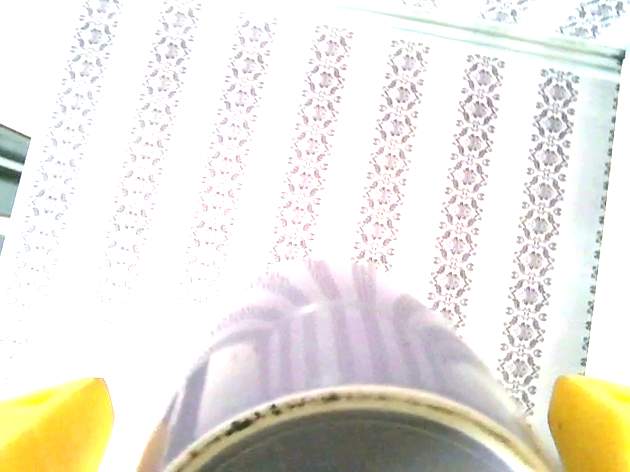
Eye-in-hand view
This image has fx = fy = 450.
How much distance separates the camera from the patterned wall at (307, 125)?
approximately 29.5 inches
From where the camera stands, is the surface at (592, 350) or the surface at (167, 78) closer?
the surface at (592, 350)
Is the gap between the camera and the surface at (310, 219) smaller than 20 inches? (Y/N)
N
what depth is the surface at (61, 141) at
approximately 29.4 inches
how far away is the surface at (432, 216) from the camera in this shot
approximately 28.9 inches
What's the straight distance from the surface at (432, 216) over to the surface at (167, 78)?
approximately 19.9 inches
